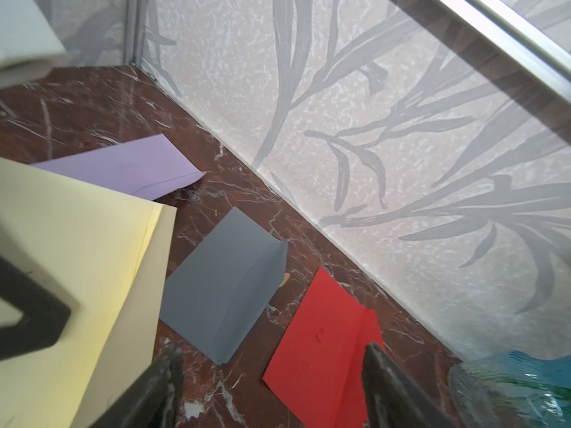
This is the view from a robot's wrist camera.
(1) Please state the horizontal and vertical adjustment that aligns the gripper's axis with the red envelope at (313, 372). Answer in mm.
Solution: right 57, then down 244
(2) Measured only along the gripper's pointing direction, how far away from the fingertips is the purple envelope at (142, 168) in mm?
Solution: 328
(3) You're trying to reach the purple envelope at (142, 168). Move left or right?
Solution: left
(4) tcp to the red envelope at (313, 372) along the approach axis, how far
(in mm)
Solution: 147
